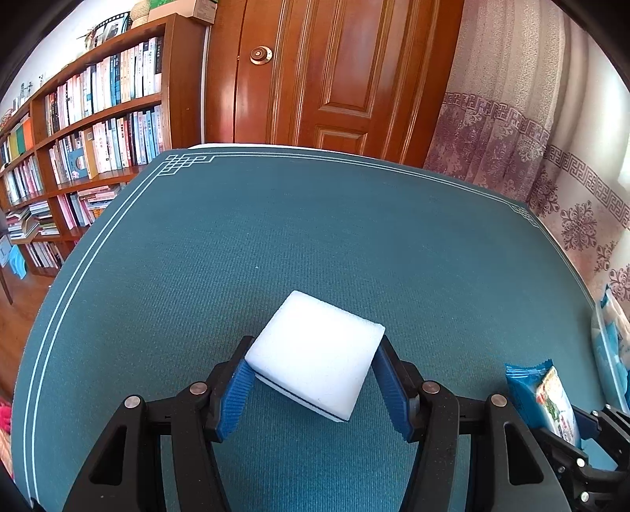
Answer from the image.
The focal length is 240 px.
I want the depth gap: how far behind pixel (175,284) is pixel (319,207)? Roughly 85 millimeters
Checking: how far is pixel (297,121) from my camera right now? Roughly 714 millimeters
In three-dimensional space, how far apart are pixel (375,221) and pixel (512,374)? Roughly 185 millimeters
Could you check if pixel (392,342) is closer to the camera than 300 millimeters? Yes
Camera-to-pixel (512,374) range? Roughly 113 millimeters
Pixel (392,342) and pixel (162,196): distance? Roughly 270 millimeters
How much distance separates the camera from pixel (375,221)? Roughly 234 millimeters
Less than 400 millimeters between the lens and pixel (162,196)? Yes
